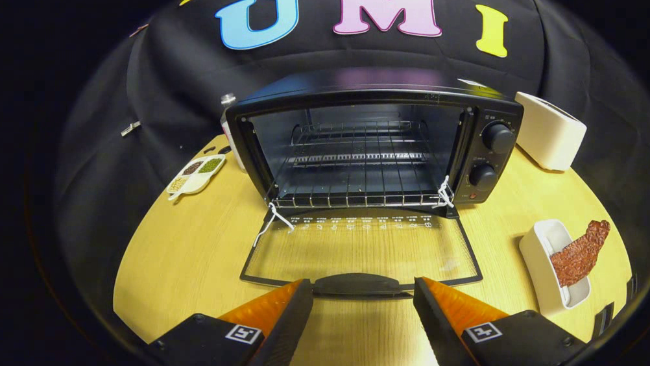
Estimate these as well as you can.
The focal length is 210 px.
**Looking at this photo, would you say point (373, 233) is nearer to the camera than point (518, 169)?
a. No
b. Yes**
b

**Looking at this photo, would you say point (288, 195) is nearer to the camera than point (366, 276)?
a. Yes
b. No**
b

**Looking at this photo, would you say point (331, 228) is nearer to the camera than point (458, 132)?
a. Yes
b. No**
b

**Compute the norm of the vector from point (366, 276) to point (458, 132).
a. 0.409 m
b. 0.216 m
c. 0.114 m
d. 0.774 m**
b

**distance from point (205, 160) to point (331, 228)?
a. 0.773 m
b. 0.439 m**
b

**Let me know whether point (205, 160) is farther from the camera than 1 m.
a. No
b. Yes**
a

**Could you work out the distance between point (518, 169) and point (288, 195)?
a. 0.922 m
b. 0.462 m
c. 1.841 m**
b

